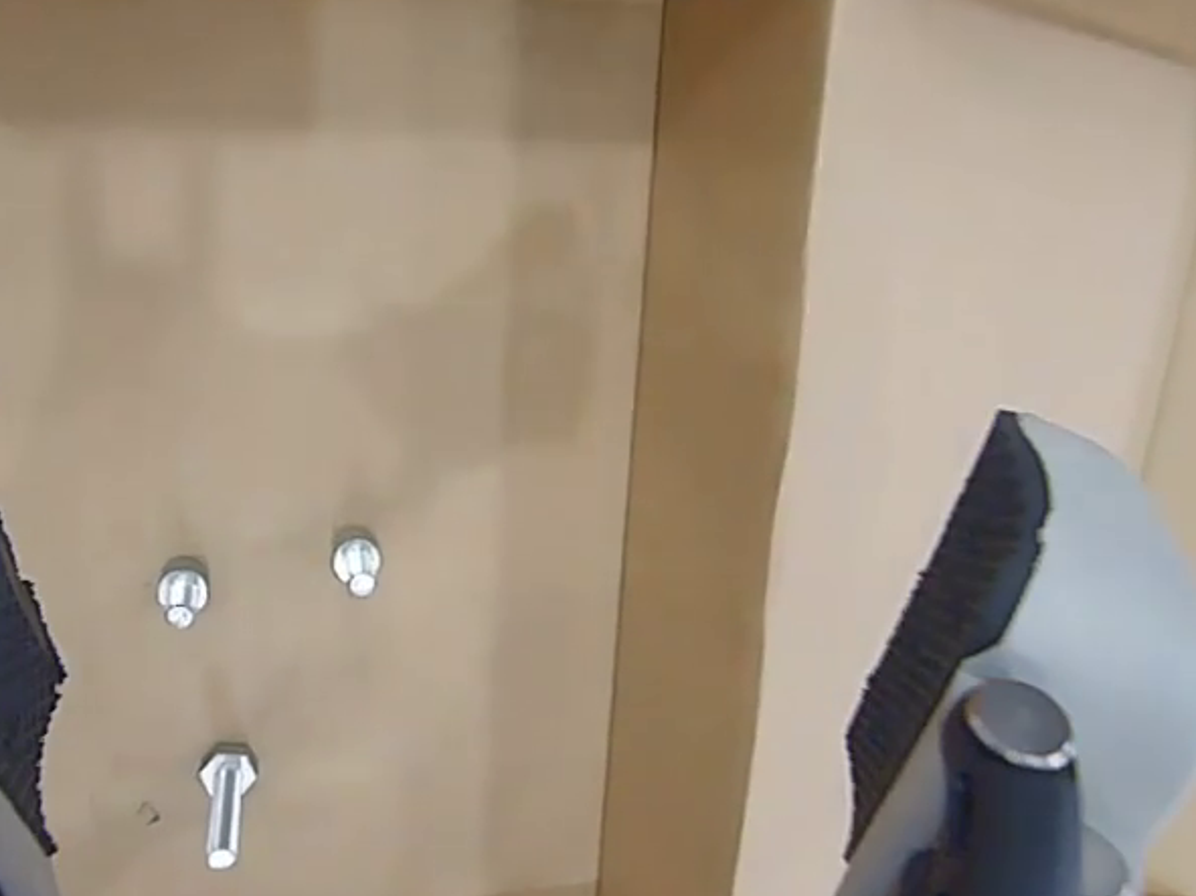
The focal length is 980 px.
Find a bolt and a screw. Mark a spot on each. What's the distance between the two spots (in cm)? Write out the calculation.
Bolt: at (227, 769), depth ~ 26.3 cm
Screw: at (183, 591), depth ~ 24.3 cm
Difference across the image ~ 5.1 cm
Depth difference = 26.3 - 24.3 = 2.0 cm
Total distance = sqrt(difference across the image**2 + depth difference**2) = sqrt(5.1**2 + 2.0**2) = 5.5 cm
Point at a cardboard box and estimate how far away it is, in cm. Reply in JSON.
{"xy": [183, 27], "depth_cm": 21.5}
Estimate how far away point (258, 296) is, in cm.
23.5
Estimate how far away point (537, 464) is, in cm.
26.4
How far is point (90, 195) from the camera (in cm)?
22.1
